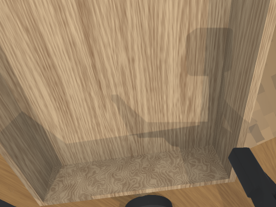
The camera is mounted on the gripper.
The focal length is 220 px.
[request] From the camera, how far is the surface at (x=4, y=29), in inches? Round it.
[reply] approx. 8 inches
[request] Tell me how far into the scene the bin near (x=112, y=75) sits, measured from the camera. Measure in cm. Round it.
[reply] approx. 23 centimeters
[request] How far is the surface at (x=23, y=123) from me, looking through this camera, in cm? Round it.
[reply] approx. 25 centimeters
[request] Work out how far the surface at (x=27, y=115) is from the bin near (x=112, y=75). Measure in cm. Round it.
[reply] approx. 12 centimeters
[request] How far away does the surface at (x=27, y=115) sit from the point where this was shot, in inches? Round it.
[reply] approx. 10 inches
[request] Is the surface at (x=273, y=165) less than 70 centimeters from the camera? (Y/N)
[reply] Y
